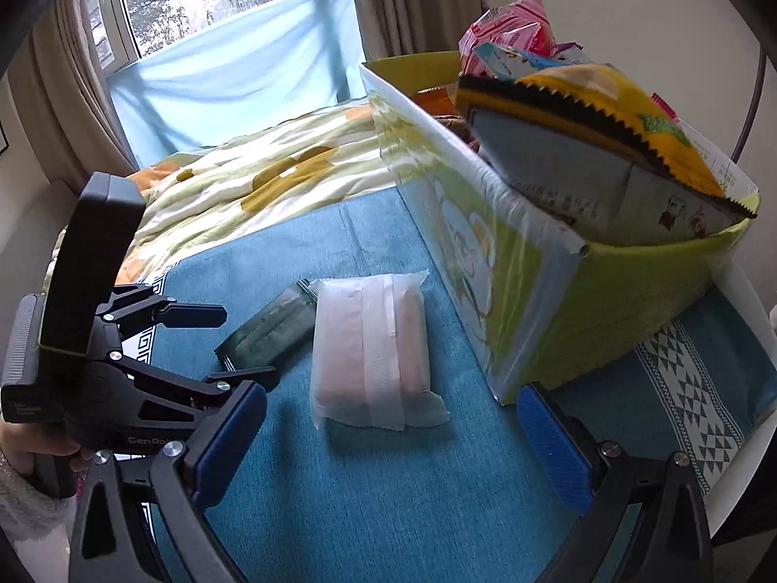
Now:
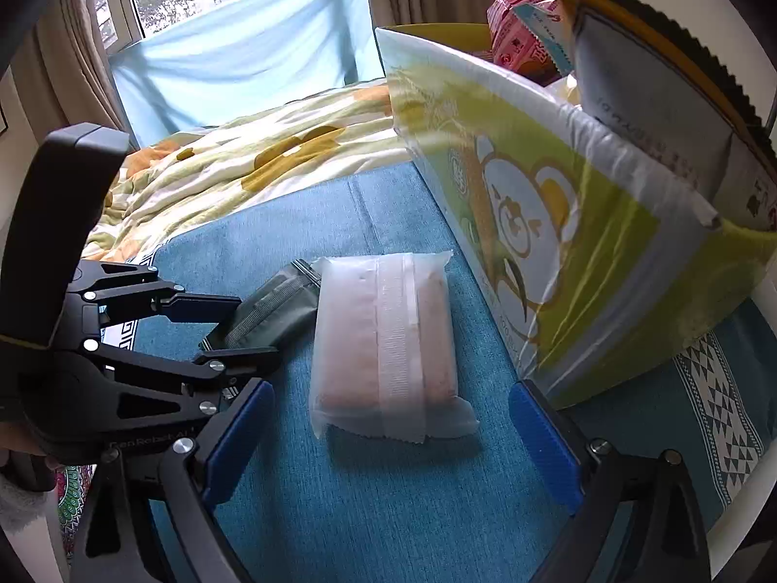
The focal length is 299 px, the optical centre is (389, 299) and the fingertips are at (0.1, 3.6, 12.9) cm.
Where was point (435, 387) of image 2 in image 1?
[410, 384]
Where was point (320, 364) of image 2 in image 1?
[317, 368]
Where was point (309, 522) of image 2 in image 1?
[311, 502]
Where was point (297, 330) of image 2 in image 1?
[301, 339]
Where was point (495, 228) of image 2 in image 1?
[454, 254]
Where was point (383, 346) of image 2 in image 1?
[367, 352]
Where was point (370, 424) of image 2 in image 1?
[359, 416]
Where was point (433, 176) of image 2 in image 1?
[411, 203]
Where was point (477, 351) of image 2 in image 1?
[449, 354]
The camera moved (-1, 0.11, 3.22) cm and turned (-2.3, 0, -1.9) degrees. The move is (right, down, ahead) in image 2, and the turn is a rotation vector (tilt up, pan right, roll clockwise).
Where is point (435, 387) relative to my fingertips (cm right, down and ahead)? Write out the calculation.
In image 1: (410, 384)
Lens distortion: small
Corrected for the turn = (410, 384) rotated by (2.3, 0, 1.9) degrees = (407, 372)
Disparity in x = 407 - 435 = -28 px
Pixels from centre = 407 - 389 = 18 px
Depth = (focal length × move right - pixels from centre × move ahead) / disparity = (299 × (-1) - 18 × 3.22) / (-28) = (-299 - 57.96) / (-28) = -356.96 / (-28) = 12.7 cm
Right of the camera = (x - centre x) × depth / focal length = (435 - 389) × 12.7 / 299 = 2.0 cm
Down from the camera = (y - centre y) × depth / focal length = (387 - 299) × 12.7 / 299 = 3.7 cm
From the fingertips = (right, down, depth) - fingertips = (2.0, 3.7, 12.7) - (0.1, 3.6, 12.9) = (1.9, 0.1, -0.2) cm
If I closed now, would that point be between the fingertips? yes
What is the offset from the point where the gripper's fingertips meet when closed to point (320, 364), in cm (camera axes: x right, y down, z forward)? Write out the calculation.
In image 1: (317, 368)
Lens distortion: small
Corrected for the turn = (317, 368) rotated by (2.3, 0, 1.9) degrees = (316, 353)
Disparity in y = 353 - 364 = -11 px
Pixels from centre = 353 - 299 = 54 px
Depth = (focal length × move down - pixels from centre × move ahead) / disparity = (299 × 0.11 - 54 × 3.22) / (-11) = (32.89 - 173.88) / (-11) = -140.99 / (-11) = 12.8 cm
Right of the camera ≈ -3.1 cm
Down from the camera ≈ 2.9 cm
From the fingertips = (right, down, depth) - fingertips = (-3.1, 2.9, 12.8) - (0.1, 3.6, 12.9) = (-3.2, -0.7, -0.1) cm
If I closed now, would that point be between the fingertips? maybe
